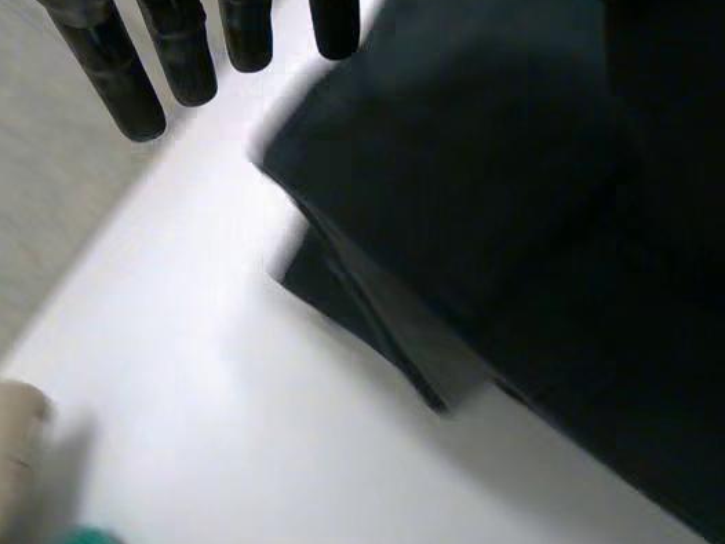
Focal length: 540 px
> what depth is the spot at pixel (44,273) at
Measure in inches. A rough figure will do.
approx. 21 inches
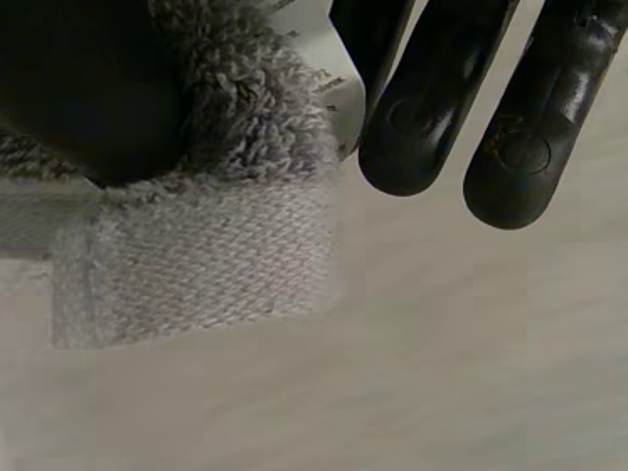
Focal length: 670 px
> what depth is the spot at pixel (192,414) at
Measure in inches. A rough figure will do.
approx. 22 inches
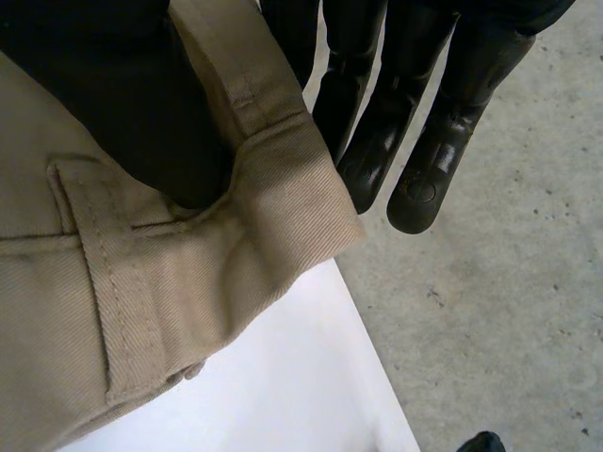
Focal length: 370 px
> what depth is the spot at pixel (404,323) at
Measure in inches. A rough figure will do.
approx. 20 inches
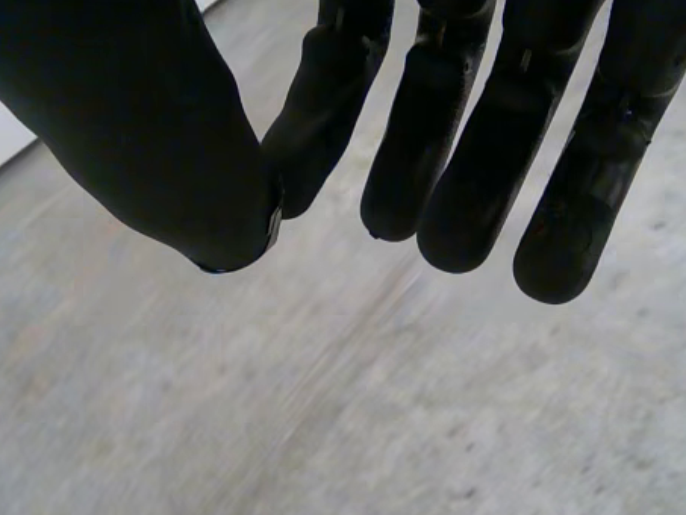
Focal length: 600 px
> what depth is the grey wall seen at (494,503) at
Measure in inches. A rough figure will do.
approx. 21 inches
